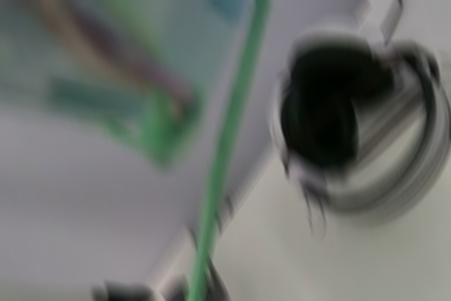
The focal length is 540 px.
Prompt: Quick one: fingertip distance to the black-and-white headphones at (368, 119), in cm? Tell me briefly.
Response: Looks like 44.9 cm.

